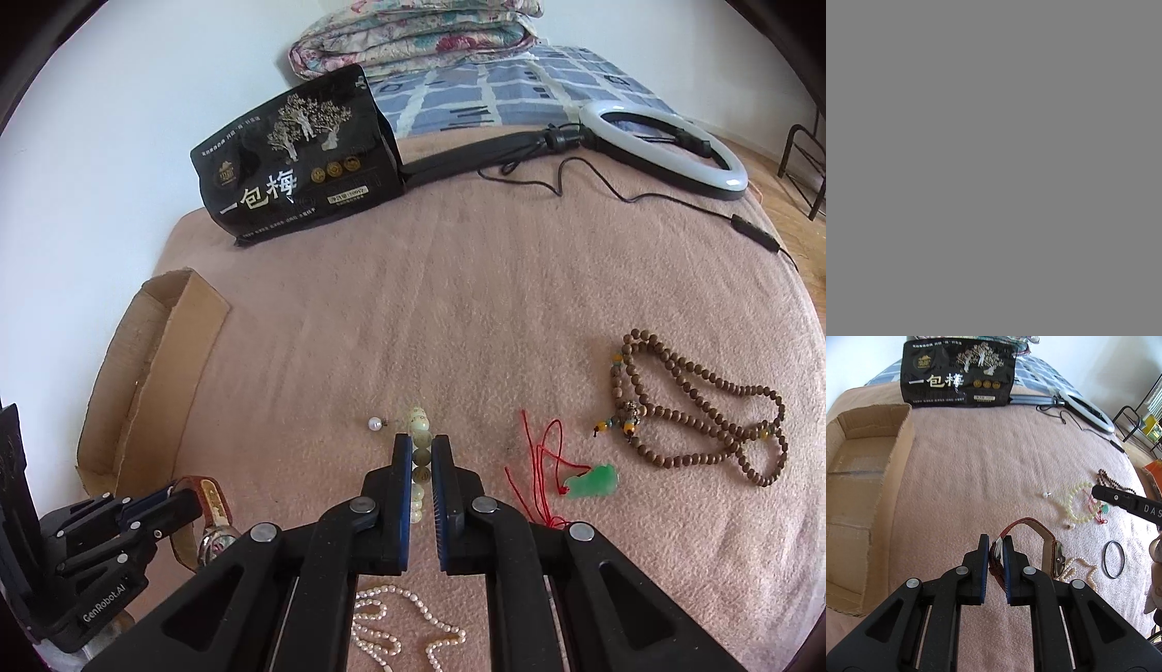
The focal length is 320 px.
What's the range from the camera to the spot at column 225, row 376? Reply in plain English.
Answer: 25.2 centimeters.
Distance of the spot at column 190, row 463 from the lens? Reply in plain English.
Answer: About 22.2 centimeters.
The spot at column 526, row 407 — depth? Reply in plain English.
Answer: Depth: 17.2 centimeters.
